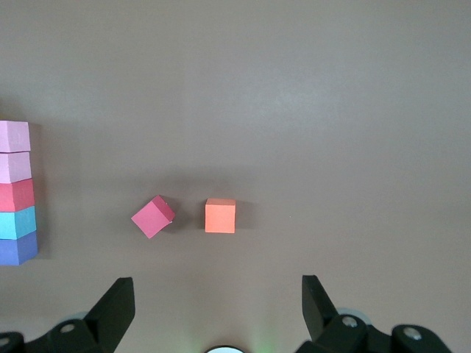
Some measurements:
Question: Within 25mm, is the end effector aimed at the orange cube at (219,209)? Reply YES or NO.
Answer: NO

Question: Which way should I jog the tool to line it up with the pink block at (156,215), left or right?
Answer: I'd say left.

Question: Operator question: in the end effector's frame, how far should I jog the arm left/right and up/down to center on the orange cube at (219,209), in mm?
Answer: It's 21mm left and 54mm down in the gripper's frame.

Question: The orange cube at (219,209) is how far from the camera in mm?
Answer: About 587mm from the camera.

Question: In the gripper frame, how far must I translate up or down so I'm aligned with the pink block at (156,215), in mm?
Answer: In the end effector's frame, the vertical correction needed to align with the pink block at (156,215) is 66mm down.

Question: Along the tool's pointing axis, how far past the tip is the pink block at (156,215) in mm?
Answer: Around 418mm forward.

